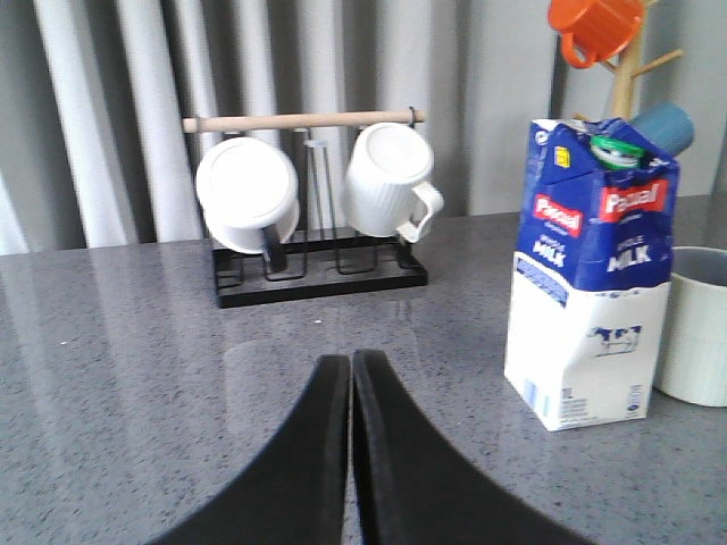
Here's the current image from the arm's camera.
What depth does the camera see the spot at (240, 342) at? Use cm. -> ~48.8 centimeters.
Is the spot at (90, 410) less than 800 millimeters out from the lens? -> Yes.
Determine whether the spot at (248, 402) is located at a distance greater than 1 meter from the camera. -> No.
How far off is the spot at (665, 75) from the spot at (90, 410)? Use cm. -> ~86.5 centimeters.
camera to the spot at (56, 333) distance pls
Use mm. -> ~504 millimeters.
